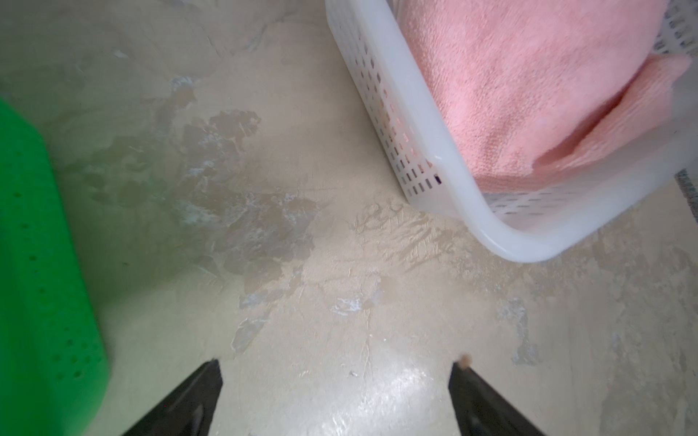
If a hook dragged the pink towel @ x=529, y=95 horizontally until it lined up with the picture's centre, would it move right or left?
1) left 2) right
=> 1
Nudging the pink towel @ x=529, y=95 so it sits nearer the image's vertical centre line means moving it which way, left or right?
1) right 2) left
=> 2
